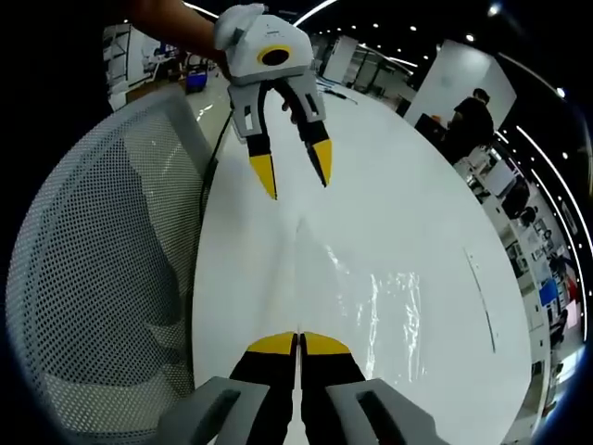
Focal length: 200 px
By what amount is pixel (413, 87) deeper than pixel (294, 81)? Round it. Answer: 255 cm
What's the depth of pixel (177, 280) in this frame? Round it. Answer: 18 cm
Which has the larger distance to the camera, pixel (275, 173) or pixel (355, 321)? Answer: Pixel (275, 173)
